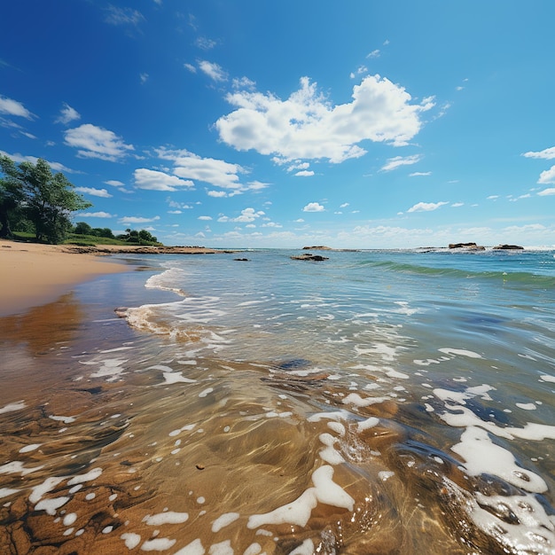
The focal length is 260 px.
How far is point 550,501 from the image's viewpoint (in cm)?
177

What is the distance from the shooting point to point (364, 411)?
273 centimetres

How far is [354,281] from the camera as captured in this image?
15.6 metres

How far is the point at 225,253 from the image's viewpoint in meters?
66.8

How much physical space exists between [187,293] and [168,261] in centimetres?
2591

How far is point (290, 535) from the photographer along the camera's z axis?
4.63 ft

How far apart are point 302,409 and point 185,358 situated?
224 cm

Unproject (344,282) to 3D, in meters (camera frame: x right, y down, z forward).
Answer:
(3.90, 0.28, 15.01)

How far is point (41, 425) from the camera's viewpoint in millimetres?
2398

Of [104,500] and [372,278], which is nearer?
[104,500]

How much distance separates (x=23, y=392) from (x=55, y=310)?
458cm

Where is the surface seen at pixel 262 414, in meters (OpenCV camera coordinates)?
(-0.14, 1.31, 2.47)

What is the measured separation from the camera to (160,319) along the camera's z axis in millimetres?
6301

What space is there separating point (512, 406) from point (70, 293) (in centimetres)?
1158

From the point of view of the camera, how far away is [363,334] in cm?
552

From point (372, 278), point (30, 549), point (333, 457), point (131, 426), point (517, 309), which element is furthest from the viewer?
point (372, 278)

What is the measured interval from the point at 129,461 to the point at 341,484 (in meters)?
1.54

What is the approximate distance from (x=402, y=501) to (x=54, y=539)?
1.99 metres

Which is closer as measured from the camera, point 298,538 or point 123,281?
point 298,538

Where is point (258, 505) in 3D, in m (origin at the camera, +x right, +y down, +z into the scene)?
(-0.12, 1.40, 1.58)

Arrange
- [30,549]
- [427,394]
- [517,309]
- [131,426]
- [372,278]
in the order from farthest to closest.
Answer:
[372,278] > [517,309] > [427,394] > [131,426] > [30,549]

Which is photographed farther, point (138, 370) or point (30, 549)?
point (138, 370)

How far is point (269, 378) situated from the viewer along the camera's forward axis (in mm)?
3445
